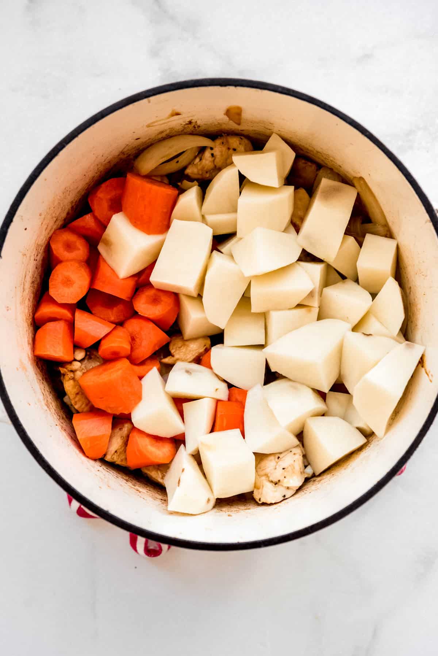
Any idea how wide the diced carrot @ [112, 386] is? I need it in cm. 3
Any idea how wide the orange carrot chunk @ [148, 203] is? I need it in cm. 3
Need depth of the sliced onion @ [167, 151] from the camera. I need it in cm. 41
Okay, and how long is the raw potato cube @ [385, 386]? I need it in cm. 5
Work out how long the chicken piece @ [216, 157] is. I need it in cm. 4
